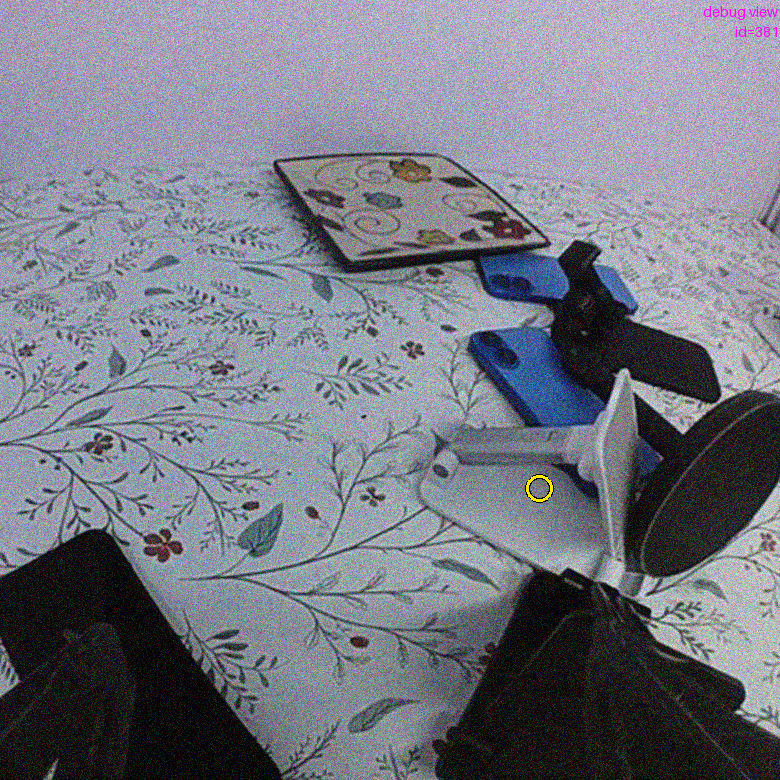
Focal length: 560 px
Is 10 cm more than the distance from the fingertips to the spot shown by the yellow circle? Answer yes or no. No.
